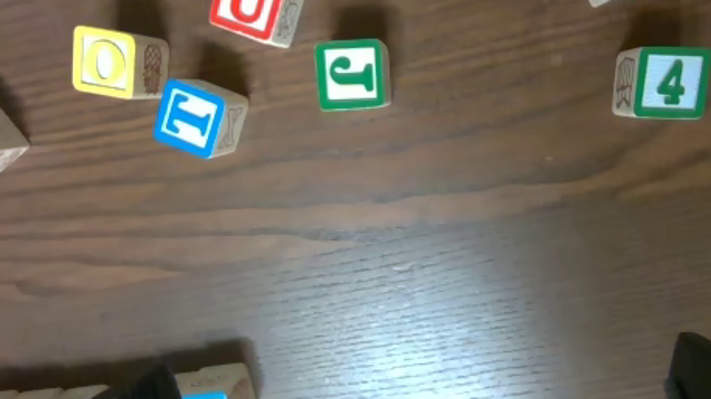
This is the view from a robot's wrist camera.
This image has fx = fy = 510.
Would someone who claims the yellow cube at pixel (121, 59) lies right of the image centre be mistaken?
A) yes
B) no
A
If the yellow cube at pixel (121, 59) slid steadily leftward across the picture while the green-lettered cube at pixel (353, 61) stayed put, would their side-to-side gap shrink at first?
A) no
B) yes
A
